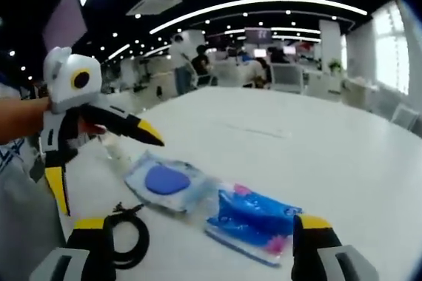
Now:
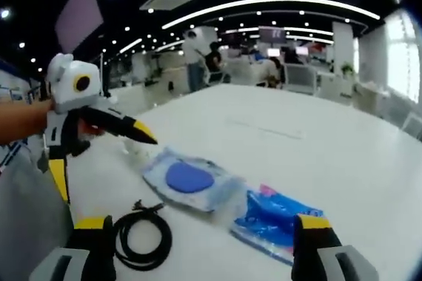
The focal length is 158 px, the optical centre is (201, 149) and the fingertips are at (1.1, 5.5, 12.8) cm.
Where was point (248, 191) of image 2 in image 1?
[219, 190]
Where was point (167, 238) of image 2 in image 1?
[145, 237]
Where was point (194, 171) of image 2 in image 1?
[172, 173]
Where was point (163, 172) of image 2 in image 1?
[143, 175]
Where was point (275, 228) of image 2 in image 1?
[247, 227]
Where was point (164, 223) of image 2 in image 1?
[142, 224]
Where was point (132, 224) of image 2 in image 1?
[114, 225]
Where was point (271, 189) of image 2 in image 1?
[246, 188]
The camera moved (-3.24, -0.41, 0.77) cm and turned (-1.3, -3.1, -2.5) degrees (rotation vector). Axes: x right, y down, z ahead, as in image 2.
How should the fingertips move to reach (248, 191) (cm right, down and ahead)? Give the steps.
In image 1: (219, 190)
Lens distortion: too large to triangulate
Depth ~ 22.2 cm
Right of the camera ~ 7.0 cm
Down from the camera ~ 6.2 cm
From the fingertips = (right, down, depth) - fingertips = (7.0, 6.2, 22.2) - (1.1, 5.5, 12.8) = (5.9, 0.7, 9.4) cm
Is that point where the fingertips would close? no
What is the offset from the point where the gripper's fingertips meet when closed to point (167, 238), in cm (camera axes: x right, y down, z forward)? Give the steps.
In image 1: (145, 237)
Lens distortion: too large to triangulate
Depth ~ 20.7 cm
Right of the camera ~ -5.1 cm
Down from the camera ~ 13.4 cm
From the fingertips = (right, down, depth) - fingertips = (-5.1, 13.4, 20.7) - (1.1, 5.5, 12.8) = (-6.2, 7.9, 7.9) cm
Is that point where the fingertips would close? no
